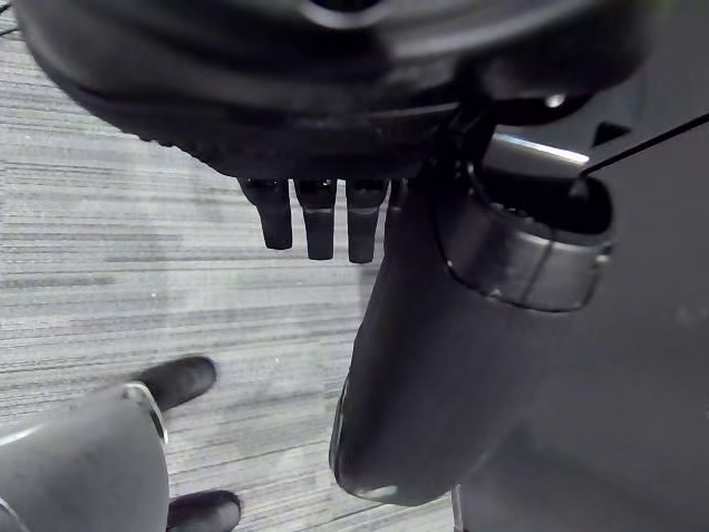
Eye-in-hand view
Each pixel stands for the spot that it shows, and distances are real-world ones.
Point (134, 224) lies at a distance from point (188, 191) of about 0.104 m.
The depth of point (22, 19) is 0.046 m.
The camera sees point (399, 288) at a depth of 0.069 m.
Point (188, 191) sits 0.623 m from the camera.
